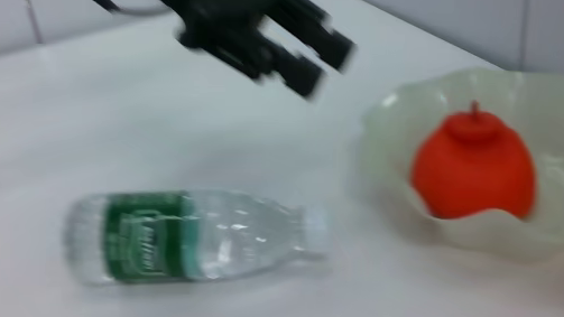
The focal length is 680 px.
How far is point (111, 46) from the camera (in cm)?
84.8
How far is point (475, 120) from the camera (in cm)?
48.5
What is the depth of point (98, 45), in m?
0.85
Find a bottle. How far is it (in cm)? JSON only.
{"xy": [183, 236], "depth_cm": 44.2}
